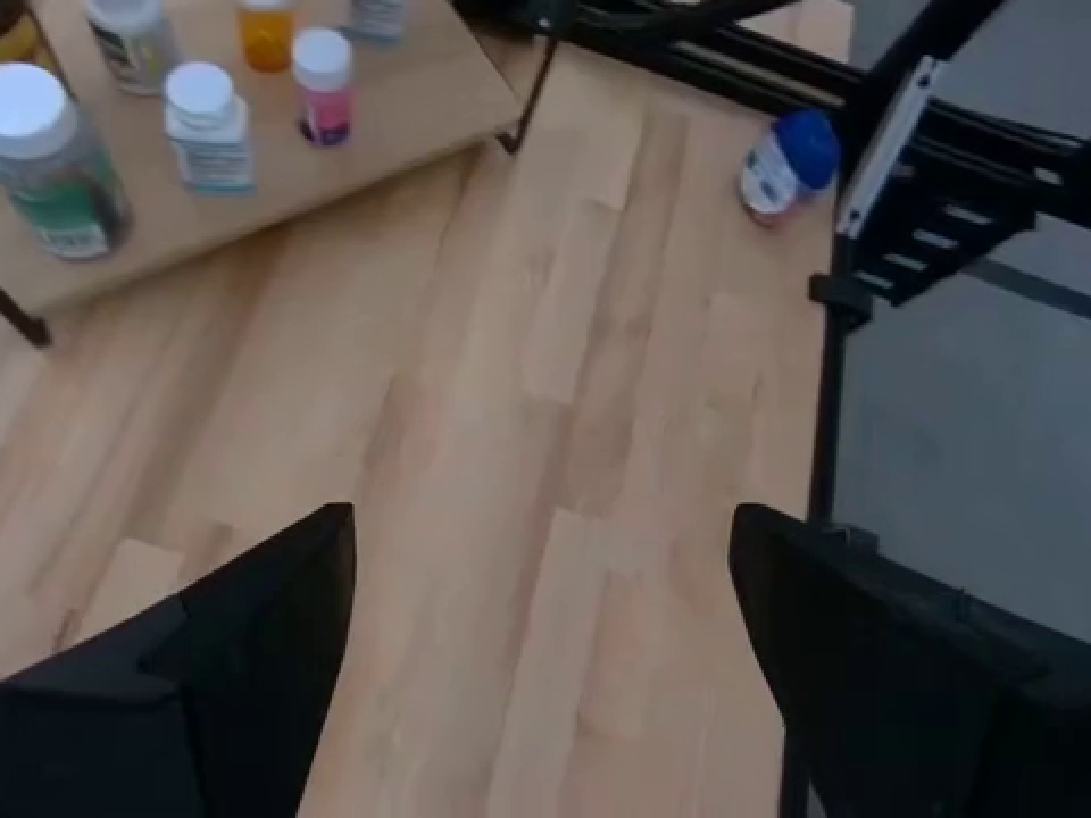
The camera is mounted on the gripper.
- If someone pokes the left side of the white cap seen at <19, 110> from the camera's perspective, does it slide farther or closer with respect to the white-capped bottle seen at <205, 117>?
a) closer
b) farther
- a) closer
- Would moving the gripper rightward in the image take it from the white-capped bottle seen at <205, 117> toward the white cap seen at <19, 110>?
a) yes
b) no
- b) no
